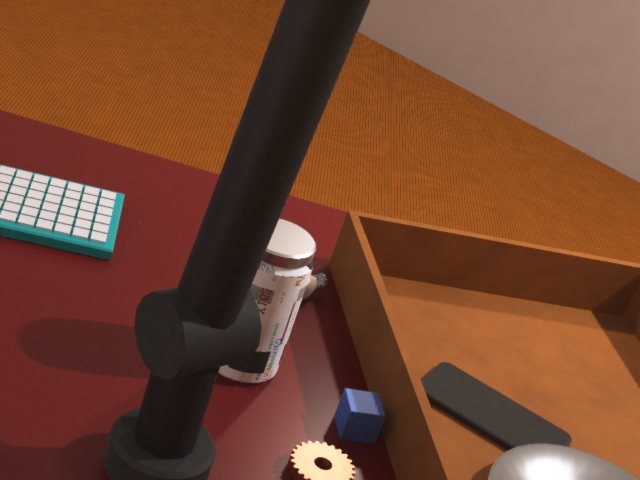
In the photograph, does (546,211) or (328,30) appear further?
(546,211)

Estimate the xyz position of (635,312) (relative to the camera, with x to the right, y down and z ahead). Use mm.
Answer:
(390, 90, 1427)

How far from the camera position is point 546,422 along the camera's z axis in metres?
1.180

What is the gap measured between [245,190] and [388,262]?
1.875ft

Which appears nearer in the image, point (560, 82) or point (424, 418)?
point (424, 418)

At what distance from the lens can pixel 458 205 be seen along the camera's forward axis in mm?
3768

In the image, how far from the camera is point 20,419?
0.968 meters

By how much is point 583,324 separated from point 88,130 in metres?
2.315

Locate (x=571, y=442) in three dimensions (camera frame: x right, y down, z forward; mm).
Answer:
(256, 206, 1177)

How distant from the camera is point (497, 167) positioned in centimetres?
415.0

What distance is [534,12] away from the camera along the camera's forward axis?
4.528 meters

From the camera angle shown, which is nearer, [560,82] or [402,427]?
[402,427]

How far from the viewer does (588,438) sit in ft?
3.913

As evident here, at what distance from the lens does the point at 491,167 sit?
4133 millimetres

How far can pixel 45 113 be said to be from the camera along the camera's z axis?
345.4cm

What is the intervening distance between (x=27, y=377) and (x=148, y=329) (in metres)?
0.193

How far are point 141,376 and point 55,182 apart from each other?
0.322 metres
